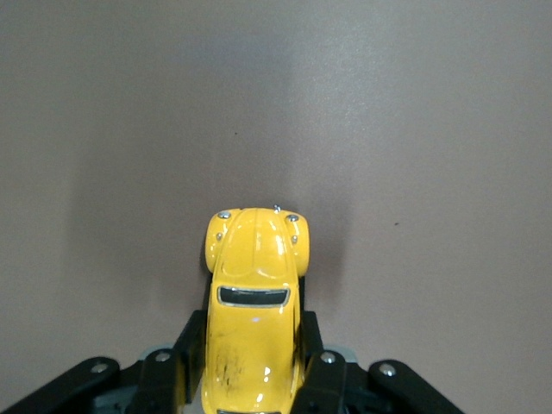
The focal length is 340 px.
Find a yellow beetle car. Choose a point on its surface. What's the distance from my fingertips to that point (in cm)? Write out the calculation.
Where the fingertips would meet: at (256, 329), depth ≈ 16.4 cm
Yellow beetle car: at (255, 246), depth ≈ 13.6 cm
Ahead = object depth - fingertip depth = 13.6 - 16.4 = -2.8 cm
Right of the fingertips ≈ 0.2 cm
Down from the fingertips ≈ -4.4 cm
Distance = √(ahead² + right² + down²) = √((-2.8)² + 0.2² + (-4.4)²) = 5.2 cm
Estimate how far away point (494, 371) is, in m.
0.17
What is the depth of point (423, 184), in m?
0.18
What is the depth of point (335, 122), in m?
0.18
